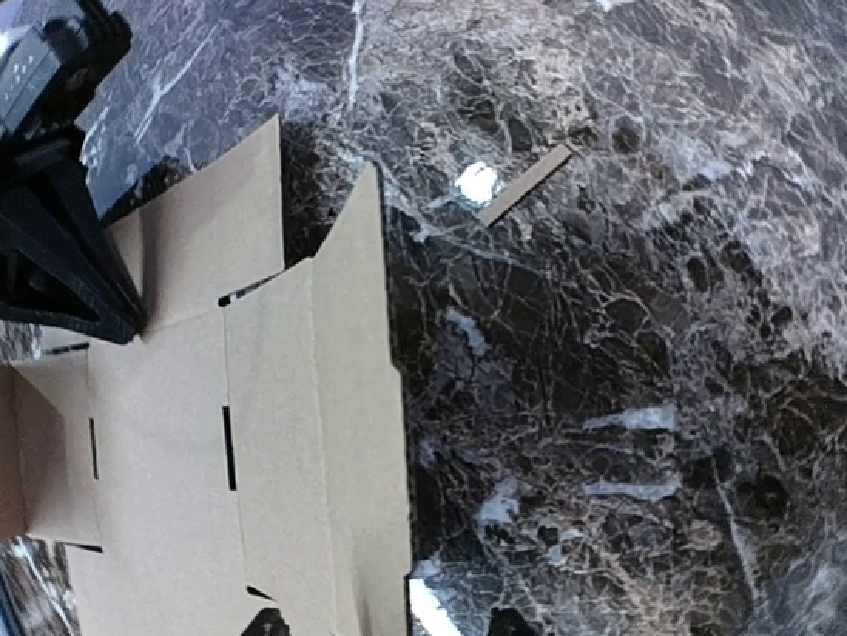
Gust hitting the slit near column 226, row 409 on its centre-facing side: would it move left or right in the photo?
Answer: left
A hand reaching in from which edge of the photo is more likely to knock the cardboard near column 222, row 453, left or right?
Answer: left
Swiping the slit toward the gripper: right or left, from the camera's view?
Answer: right
